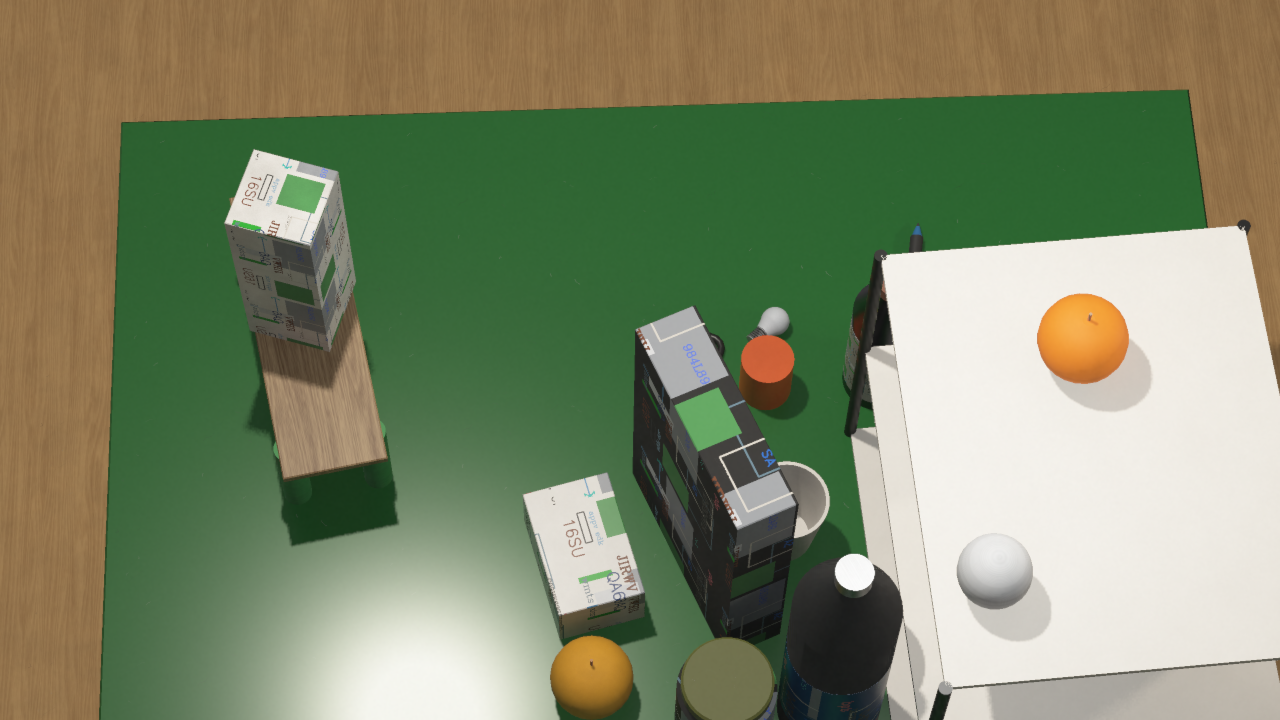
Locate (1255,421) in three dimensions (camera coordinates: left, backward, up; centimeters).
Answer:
(-47.6, -234.7, -4.8)

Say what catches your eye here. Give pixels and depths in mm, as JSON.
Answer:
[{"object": "ball", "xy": [994, 571], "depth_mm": 2232}, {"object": "box", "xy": [291, 249], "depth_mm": 2472}]

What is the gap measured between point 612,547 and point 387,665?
0.219m

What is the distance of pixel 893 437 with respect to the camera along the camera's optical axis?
8.271 feet

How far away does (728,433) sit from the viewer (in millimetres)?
2393

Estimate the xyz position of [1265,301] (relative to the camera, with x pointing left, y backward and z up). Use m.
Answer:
(-0.713, -3.462, 0.067)

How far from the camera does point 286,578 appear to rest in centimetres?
264.6

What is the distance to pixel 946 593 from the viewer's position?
228.3 cm

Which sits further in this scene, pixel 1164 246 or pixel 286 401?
pixel 286 401

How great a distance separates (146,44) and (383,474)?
1108 millimetres

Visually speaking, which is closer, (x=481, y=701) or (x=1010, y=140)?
(x=481, y=701)

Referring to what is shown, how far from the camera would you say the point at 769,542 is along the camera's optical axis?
241.5cm

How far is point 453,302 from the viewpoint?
2.764 m

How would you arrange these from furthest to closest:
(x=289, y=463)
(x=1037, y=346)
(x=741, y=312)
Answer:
1. (x=741, y=312)
2. (x=289, y=463)
3. (x=1037, y=346)

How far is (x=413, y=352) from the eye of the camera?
274.2 cm

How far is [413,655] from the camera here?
261.6 centimetres

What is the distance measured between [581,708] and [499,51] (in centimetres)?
124.2

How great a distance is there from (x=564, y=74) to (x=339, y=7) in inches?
11.19
